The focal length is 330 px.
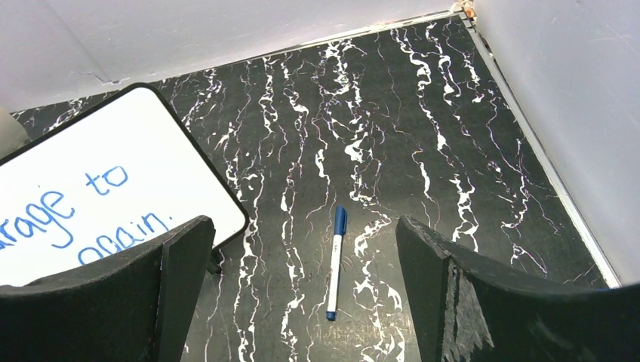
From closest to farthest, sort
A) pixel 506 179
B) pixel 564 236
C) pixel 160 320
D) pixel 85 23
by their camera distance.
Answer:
pixel 160 320 → pixel 564 236 → pixel 506 179 → pixel 85 23

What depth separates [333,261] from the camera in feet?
1.293

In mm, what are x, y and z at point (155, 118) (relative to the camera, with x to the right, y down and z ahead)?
(-180, -73, 355)

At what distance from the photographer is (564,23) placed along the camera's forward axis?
382 mm

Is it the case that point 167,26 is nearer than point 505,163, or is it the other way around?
point 505,163

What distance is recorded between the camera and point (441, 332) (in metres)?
0.098

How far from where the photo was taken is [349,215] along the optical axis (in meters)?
0.430

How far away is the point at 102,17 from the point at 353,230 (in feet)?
2.065

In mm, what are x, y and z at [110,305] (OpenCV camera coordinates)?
(-48, 28, 74)

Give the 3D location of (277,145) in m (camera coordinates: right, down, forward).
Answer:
(-0.070, -0.064, 0.526)

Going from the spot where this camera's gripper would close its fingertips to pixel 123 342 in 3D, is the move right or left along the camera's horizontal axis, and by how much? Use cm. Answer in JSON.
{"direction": "left", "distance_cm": 4.0}

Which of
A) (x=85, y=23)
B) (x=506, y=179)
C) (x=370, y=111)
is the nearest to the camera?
(x=506, y=179)

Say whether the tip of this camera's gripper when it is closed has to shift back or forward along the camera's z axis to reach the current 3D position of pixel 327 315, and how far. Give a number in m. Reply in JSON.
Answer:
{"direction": "forward", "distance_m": 0.212}

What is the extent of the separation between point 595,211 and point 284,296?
0.368 meters

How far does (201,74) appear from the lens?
683mm

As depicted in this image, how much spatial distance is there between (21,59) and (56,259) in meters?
0.578

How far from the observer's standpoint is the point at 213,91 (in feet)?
2.101

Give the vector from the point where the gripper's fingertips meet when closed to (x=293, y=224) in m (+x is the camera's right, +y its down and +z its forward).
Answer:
(-0.028, 0.035, 0.290)

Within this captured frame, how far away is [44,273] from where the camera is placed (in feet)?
1.174

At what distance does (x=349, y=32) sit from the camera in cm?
65.9

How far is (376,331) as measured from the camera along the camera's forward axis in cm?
34.7

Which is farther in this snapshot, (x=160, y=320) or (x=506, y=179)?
(x=506, y=179)

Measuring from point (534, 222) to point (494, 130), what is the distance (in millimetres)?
146

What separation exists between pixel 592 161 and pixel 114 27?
2.672 ft

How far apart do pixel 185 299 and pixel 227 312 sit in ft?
0.999

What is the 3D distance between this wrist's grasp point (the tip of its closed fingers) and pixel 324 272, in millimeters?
261

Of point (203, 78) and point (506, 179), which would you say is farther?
point (203, 78)
